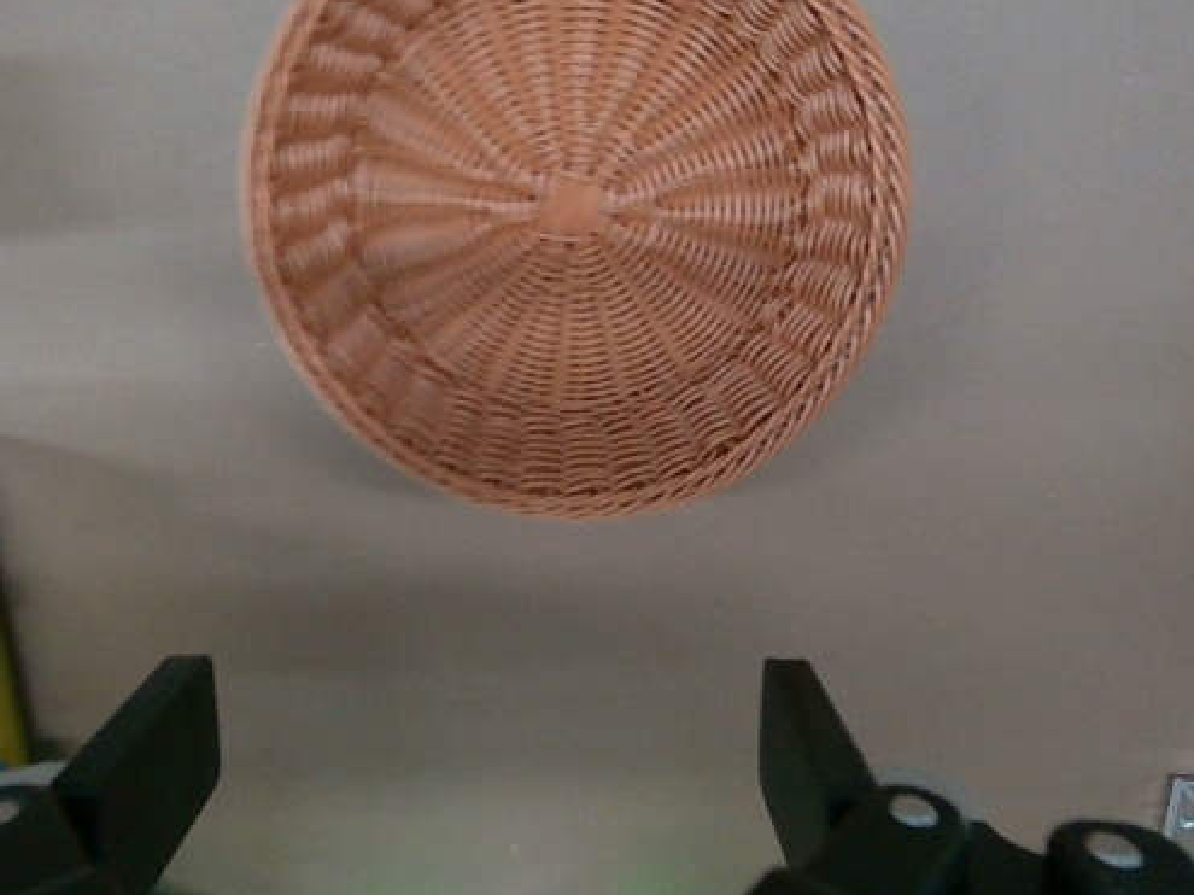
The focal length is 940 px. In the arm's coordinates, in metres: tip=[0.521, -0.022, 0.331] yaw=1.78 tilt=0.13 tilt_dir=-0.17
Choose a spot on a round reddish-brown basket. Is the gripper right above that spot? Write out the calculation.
Round reddish-brown basket: at (577, 158)
Spot straight below the gripper: (567, 302)
Offset right in the image ≈ 0.006 m
Offset up in the image ≈ 0.070 m
Image right, in the arm's axes = (cos(yaw), sin(yaw)) = (cos(1.78), sin(1.78)) = (-0.208, 0.978)
Image up, in the arm's axes = (-sin(yaw), cos(yaw)) = (-0.978, -0.208)
Move = offset right * image right + offset up * image up = 0.006 * (-0.208, 0.978) + 0.070 * (-0.978, -0.208) = (-0.070, -0.009) m
Goal = tip + move = (0.521, -0.022) + (-0.070, -0.009) = (0.451, -0.031) m
Distance to move = sqrt((-0.070)^2 + (-0.009)^2) = 0.071 m
Lined up (within 0.02 m)? 0.071 >= 0.02, so no
